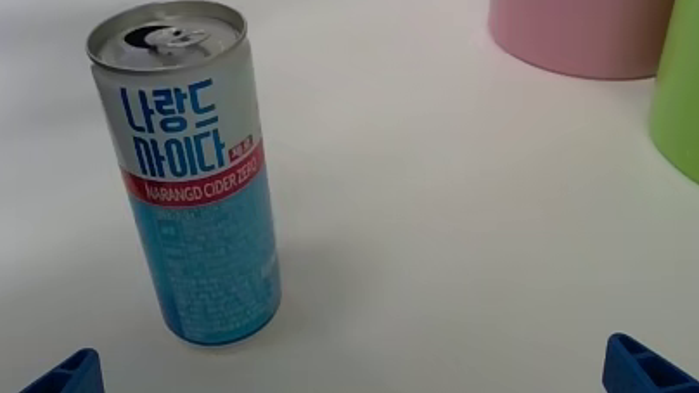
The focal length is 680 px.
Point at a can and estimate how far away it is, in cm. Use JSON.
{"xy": [182, 108], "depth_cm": 20.8}
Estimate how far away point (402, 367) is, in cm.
26.9
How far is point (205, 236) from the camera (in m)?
0.240
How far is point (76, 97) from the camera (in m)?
0.446
